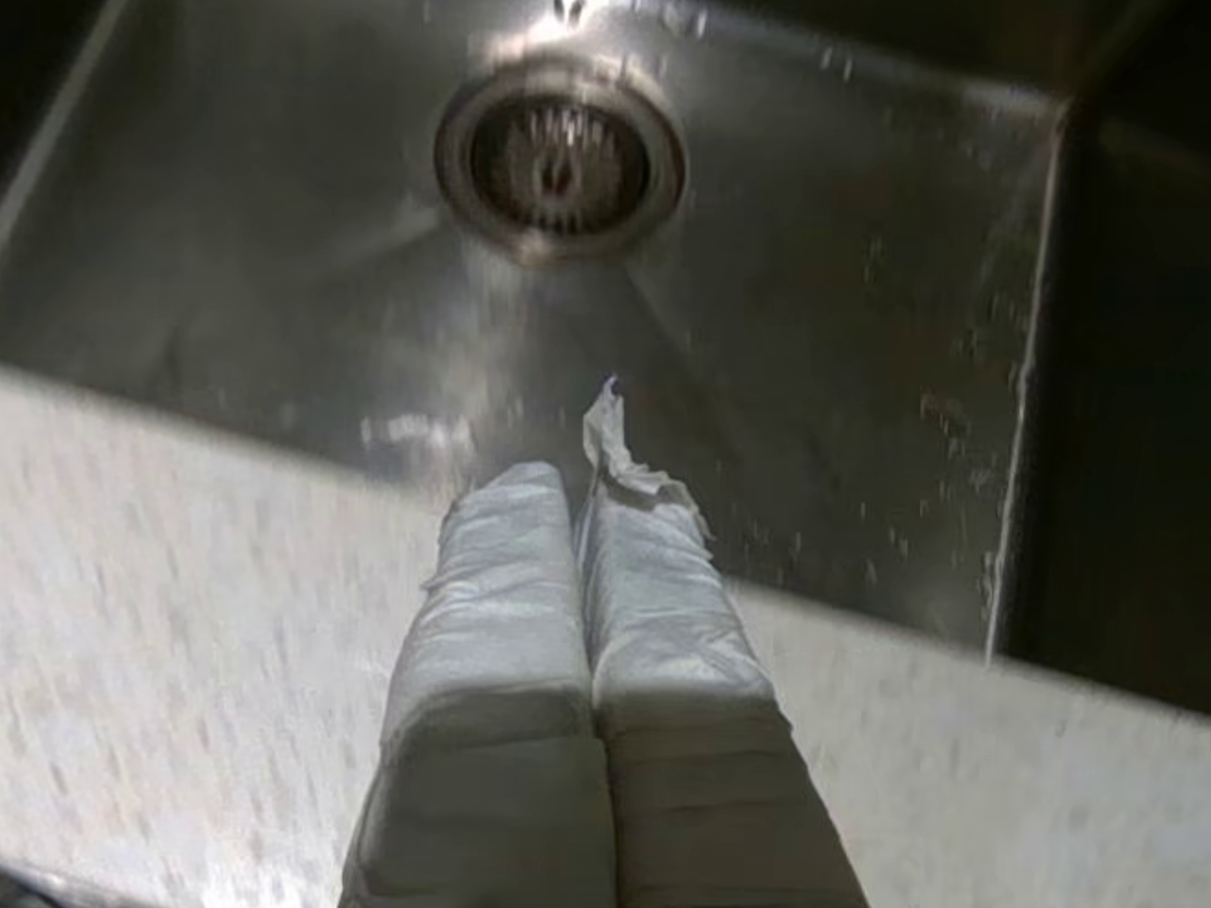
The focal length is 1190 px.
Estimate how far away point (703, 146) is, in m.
0.578
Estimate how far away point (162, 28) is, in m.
0.595
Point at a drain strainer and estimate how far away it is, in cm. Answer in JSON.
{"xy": [560, 164], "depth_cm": 56.9}
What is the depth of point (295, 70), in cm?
58.7
